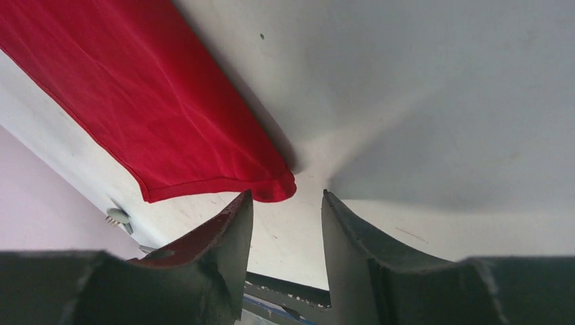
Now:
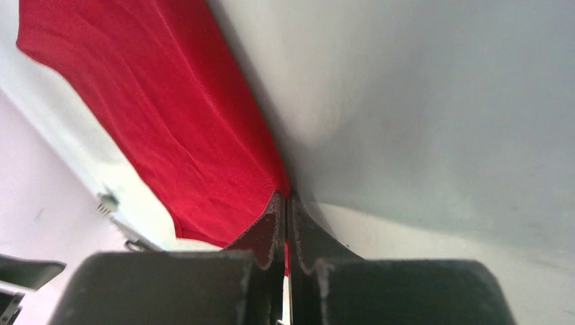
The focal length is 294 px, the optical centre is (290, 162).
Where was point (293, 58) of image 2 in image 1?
out of view
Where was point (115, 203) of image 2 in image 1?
[126, 216]
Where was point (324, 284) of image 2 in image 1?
on the gripper
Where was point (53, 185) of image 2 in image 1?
[79, 222]
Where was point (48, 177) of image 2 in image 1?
[73, 214]
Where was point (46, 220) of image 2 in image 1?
hidden
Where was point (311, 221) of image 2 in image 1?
on the gripper
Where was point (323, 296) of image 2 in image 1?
on the gripper
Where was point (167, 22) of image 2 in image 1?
out of view
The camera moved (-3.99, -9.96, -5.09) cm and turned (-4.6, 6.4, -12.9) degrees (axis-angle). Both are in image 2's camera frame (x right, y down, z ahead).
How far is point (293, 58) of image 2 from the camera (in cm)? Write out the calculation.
Same point in image 1: out of view, so can't triangulate
Estimated depth ≈ 10.1 cm
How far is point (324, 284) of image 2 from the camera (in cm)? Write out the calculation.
Same point in image 1: it moves with the camera, so can't triangulate
Estimated depth ≈ 3.3 cm
